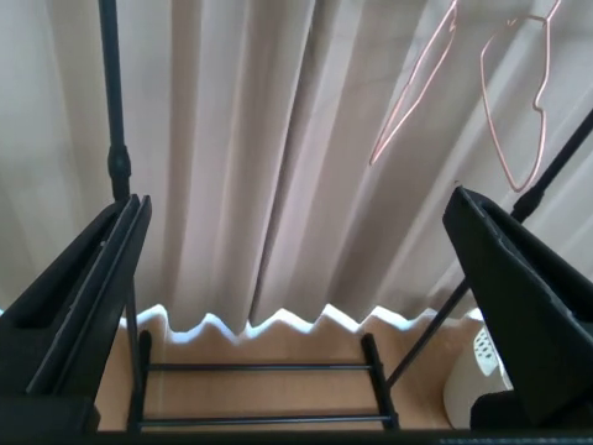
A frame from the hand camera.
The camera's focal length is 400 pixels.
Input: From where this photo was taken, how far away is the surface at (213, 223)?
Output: 105.7 centimeters
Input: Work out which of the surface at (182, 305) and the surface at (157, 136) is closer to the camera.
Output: the surface at (157, 136)
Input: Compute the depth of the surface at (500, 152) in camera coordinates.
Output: 106.5 centimeters
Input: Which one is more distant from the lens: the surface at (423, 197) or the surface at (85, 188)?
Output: the surface at (423, 197)
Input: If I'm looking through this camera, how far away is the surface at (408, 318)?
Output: 156.2 centimeters
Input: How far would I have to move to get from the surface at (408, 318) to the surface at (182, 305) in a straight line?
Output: 84.5 centimeters
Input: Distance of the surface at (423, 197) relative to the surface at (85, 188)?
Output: 85.4 centimeters
